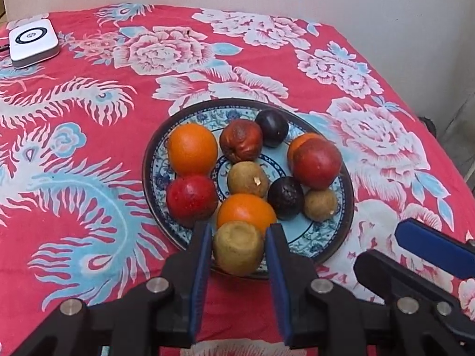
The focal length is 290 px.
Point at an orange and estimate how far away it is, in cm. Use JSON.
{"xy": [191, 144], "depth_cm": 17.3}
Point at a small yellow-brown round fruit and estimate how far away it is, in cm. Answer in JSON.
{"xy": [238, 241], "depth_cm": 11.8}
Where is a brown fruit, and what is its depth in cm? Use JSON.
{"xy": [240, 140], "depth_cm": 18.9}
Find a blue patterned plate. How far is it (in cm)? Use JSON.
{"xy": [316, 239], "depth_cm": 17.7}
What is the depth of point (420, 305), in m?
0.06
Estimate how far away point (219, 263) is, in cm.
12.1
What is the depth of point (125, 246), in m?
0.15
